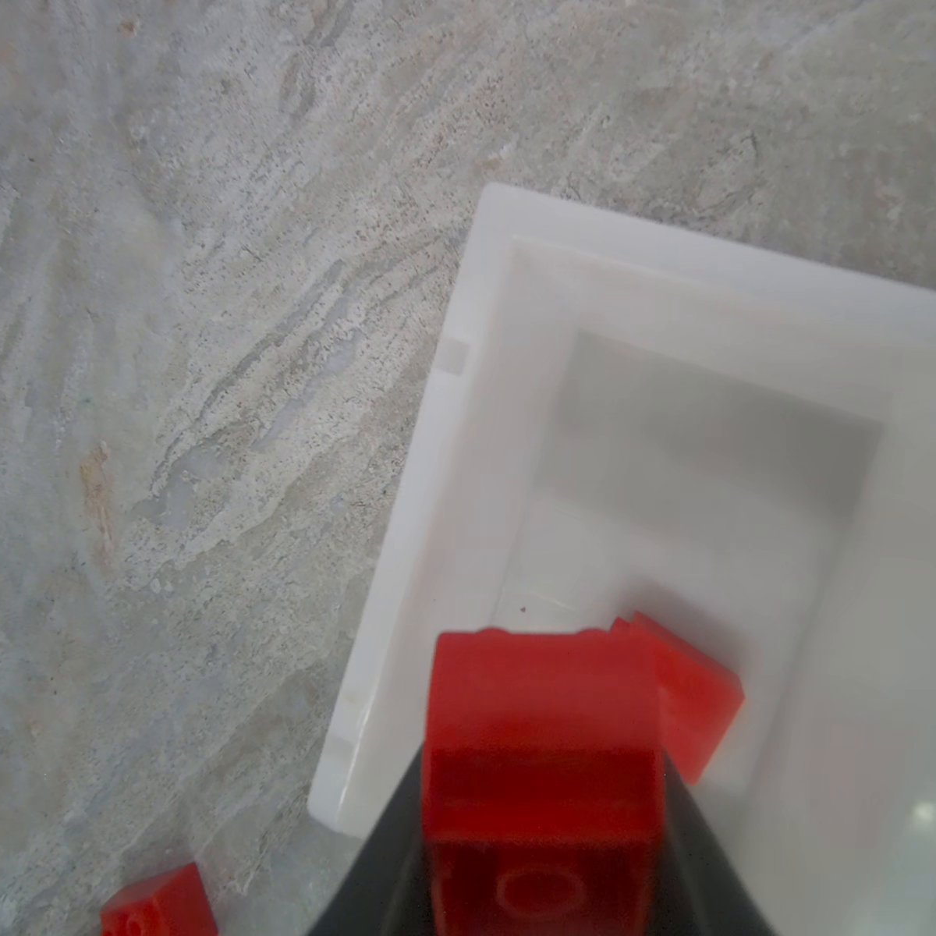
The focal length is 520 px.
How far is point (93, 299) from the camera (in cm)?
24.5
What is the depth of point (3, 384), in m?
0.262
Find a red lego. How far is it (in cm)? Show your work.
Pixel: (161, 905)
Opposite edges: (111, 899), (207, 899)
Size in the image = 207 - 111 = 96 px
Actual size: about 4.0 cm
Distance from the camera = focal length * actual size / size in the image = 520 * 4.0 / 96 = 21.7 cm
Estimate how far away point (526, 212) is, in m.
0.108
